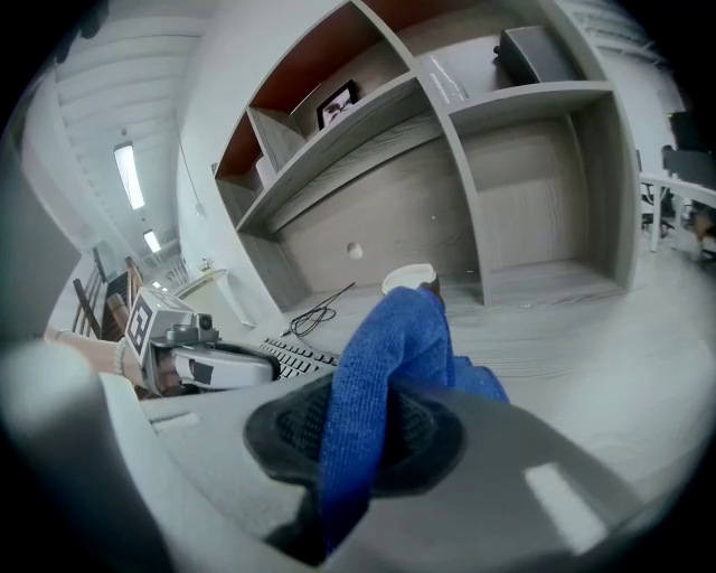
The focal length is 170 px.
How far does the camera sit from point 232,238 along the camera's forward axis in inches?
36.91

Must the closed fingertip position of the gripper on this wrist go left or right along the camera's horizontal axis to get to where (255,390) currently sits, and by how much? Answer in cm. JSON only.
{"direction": "left", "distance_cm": 4.0}

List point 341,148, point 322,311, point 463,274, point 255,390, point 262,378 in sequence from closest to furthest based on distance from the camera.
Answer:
point 255,390
point 262,378
point 341,148
point 463,274
point 322,311

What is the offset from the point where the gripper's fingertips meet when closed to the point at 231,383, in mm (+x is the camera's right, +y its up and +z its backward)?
(-111, -37, -13)

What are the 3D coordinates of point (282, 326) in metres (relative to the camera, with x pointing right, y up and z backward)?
(-0.236, -0.126, -0.479)

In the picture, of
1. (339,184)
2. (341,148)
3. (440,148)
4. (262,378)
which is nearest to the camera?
(262,378)

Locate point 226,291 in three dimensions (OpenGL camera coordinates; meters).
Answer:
(-1.601, -0.079, -1.711)

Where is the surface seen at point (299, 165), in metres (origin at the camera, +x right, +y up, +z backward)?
(-0.118, 0.233, -0.276)

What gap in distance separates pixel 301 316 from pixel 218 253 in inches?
55.02

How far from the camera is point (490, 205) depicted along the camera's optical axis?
25.6 cm

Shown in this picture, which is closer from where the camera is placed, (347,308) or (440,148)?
(440,148)

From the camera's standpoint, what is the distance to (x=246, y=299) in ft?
4.47

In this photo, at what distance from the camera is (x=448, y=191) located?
283mm

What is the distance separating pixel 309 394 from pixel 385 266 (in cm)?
40.3

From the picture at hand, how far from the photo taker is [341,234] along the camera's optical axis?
0.46 metres

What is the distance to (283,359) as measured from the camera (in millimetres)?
272

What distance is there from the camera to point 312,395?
2.70 inches

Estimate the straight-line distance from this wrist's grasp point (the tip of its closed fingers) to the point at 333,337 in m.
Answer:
0.23

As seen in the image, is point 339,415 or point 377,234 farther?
point 377,234

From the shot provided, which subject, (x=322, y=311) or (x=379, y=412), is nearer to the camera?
(x=379, y=412)

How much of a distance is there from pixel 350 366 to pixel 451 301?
26.2 centimetres

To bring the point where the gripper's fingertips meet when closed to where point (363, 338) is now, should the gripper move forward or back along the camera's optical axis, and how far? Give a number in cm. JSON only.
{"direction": "back", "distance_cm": 1.8}

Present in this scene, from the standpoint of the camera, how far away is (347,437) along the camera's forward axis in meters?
0.06

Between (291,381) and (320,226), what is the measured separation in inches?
18.51

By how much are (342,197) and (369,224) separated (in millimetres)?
99

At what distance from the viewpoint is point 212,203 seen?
35.03 inches

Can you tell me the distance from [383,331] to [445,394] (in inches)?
1.76
